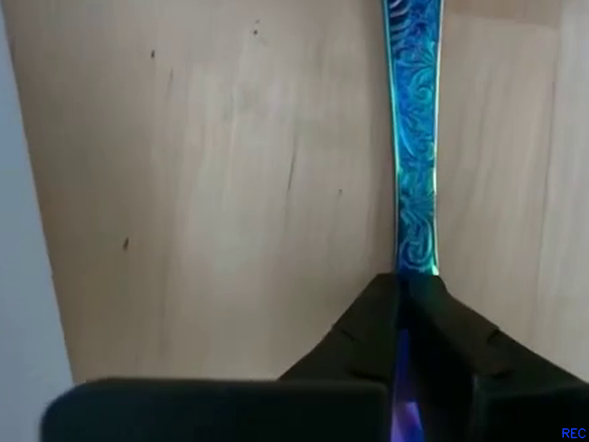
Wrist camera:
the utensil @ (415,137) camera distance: 9.3 cm
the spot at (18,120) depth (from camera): 10.1 cm
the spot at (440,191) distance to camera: 9.5 cm
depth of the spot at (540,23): 9.3 cm
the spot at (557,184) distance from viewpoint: 9.4 cm
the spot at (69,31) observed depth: 10.0 cm
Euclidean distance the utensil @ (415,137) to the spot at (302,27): 3.5 cm
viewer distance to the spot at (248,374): 9.9 cm
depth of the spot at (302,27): 9.6 cm
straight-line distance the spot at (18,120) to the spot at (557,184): 12.1 cm
